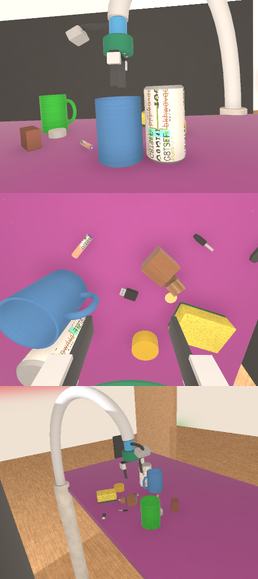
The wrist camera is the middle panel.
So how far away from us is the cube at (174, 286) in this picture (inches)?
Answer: The cube at (174, 286) sits about 9.3 in away.
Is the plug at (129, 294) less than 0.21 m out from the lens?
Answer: nope
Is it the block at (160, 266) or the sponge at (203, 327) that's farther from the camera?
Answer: It would be the sponge.
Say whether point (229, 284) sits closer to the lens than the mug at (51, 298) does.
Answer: nope
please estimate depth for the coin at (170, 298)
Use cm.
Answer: The depth is 27.0 cm.
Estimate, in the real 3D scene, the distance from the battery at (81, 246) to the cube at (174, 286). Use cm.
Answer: Around 16.0 cm, point to point.
